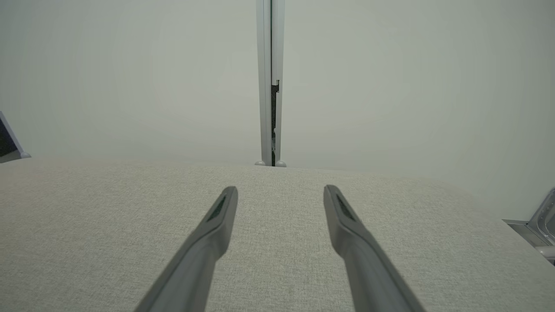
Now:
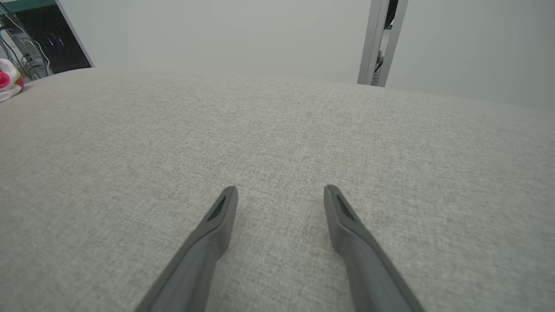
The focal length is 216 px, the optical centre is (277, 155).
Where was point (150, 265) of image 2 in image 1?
[127, 272]
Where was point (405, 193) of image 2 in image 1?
[245, 226]
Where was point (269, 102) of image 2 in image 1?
[188, 186]
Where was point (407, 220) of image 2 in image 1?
[242, 236]
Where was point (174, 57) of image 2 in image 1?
[112, 142]
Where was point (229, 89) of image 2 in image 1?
[163, 178]
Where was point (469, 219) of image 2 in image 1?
[267, 232]
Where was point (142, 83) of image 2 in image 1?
[96, 177]
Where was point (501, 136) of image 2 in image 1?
[304, 193]
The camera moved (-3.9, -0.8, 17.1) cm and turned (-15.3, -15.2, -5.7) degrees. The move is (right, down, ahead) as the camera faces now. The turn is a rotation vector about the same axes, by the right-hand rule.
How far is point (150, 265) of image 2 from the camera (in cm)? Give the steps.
Same point in image 1: (127, 272)
Lens distortion: small
With the camera's turn undone = (127, 272) rotated by (15.3, 15.2, 5.7) degrees = (203, 186)
Disparity in y = 186 - 265 = -79 px
Pixels from centre = 186 - 155 = 31 px
Depth = (focal length × move down - pixels from centre × move ahead) / disparity = (216 × (-0.8) - 31 × 17.1) / (-79) = (-172.8 - 530.1) / (-79) = -702.9 / (-79) = 8.9 cm
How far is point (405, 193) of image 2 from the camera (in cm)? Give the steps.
Same point in image 1: (245, 226)
Lens distortion: small
With the camera's turn undone = (245, 226) rotated by (15.3, 15.2, 5.7) degrees = (299, 165)
Disparity in x = 299 - 405 = -106 px
Pixels from centre = 299 - 277 = 22 px
Depth = (focal length × move right - pixels from centre × move ahead) / disparity = (216 × (-3.9) - 22 × 17.1) / (-106) = (-842.4 - 376.2) / (-106) = -1218.6 / (-106) = 11.5 cm
